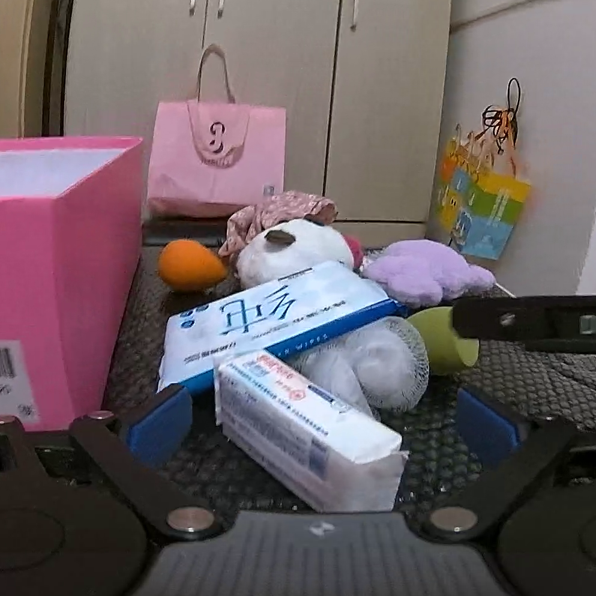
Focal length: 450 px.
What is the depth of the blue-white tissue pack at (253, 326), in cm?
23.3
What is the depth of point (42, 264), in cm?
13.0
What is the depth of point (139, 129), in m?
1.008
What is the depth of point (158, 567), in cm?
4.9
